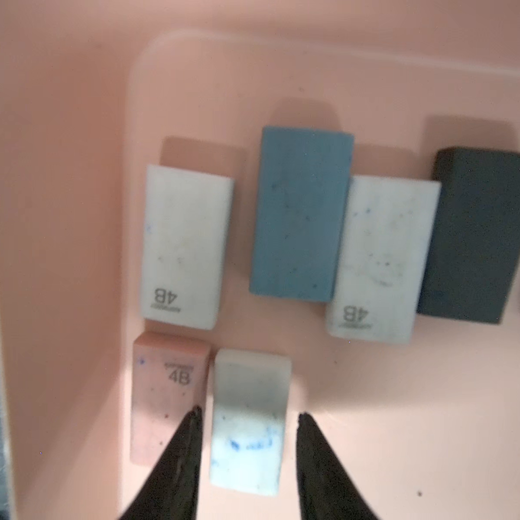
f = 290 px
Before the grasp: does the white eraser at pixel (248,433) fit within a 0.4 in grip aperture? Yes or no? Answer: No.
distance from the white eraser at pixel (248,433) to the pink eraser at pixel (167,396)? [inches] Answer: 1.2 in.
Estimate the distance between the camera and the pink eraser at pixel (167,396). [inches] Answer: 3.9 in.
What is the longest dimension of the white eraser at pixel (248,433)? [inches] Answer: 1.8 in.
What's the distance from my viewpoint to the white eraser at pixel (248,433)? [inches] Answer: 3.9 in.
